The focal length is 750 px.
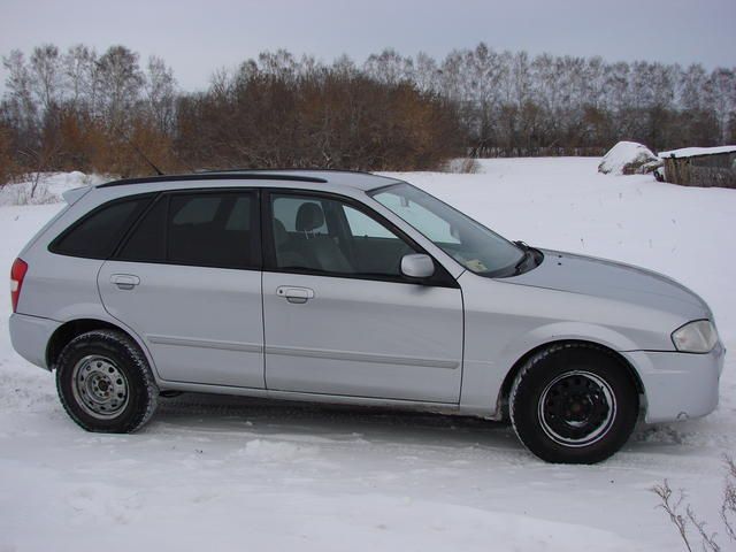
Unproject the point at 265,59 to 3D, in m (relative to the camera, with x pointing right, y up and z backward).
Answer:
(-4.82, 10.14, -35.06)

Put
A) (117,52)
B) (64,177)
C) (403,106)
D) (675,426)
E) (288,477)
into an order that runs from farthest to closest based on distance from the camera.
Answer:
(117,52) > (403,106) > (64,177) > (675,426) > (288,477)

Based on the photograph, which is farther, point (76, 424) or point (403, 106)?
point (403, 106)

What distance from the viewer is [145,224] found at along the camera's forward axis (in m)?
4.95

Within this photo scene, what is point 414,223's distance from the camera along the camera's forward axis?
464 centimetres

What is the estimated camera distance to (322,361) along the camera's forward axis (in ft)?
14.8

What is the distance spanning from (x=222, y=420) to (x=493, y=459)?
1.95m

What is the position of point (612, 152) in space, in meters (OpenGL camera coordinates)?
(8.28, 4.19, -25.39)

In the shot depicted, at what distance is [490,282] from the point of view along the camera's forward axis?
4.36m

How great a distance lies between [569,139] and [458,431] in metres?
50.1

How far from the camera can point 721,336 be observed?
22.0 feet

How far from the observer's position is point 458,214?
5.53 meters

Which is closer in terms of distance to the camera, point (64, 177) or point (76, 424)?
point (76, 424)

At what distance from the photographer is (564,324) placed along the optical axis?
419cm

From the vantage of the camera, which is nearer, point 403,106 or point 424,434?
point 424,434

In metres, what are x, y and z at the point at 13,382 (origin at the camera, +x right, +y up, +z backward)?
(-2.86, -0.86, -6.04)

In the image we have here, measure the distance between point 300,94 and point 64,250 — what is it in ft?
89.5

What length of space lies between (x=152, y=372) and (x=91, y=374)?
42 cm

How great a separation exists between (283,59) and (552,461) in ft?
113

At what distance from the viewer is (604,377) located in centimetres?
418

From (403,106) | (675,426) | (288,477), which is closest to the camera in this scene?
(288,477)

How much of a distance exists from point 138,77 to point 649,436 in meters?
56.5

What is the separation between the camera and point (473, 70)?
5941 centimetres
